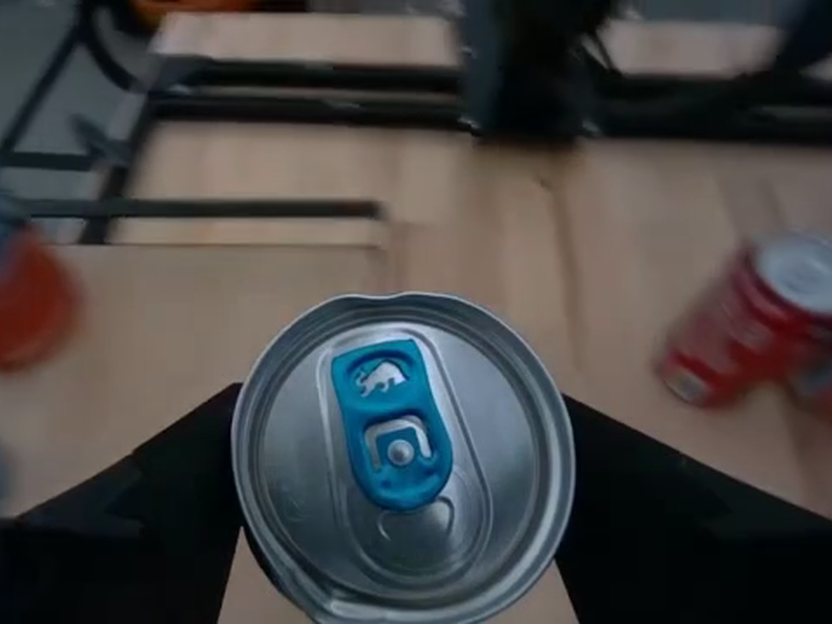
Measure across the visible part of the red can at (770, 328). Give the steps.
Real span ≈ 7.0 cm
Edge pixels: (733, 262), (793, 370)
Span in pixels = √((793 − 733)² + (370 − 262)²) = 124 px
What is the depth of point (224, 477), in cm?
8.2
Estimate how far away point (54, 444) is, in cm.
23.7
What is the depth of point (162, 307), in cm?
27.2
